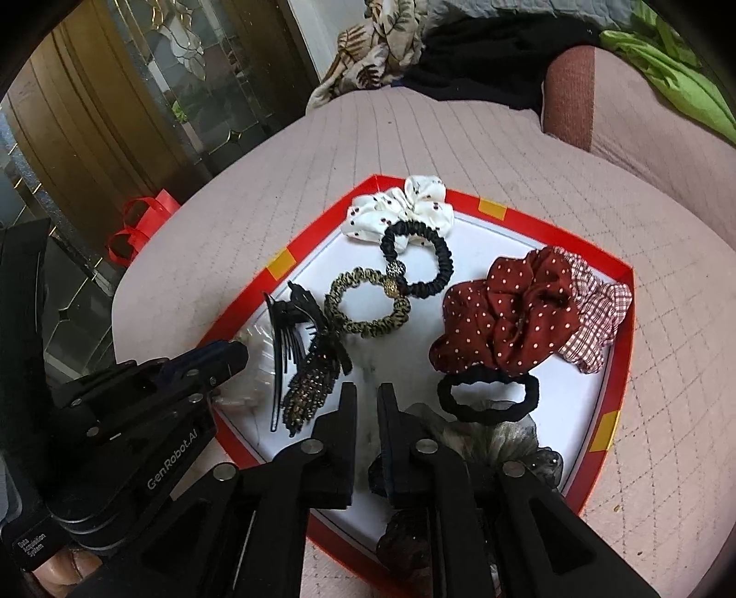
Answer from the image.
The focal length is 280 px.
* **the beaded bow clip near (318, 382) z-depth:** 16 cm
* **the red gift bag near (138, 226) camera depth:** 62 cm
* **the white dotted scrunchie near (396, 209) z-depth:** 22 cm
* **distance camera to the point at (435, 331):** 18 cm
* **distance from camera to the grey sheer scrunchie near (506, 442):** 11 cm
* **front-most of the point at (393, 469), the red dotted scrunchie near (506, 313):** the point at (393, 469)
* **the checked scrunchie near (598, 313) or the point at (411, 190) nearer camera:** the checked scrunchie near (598, 313)
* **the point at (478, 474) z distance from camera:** 7 cm
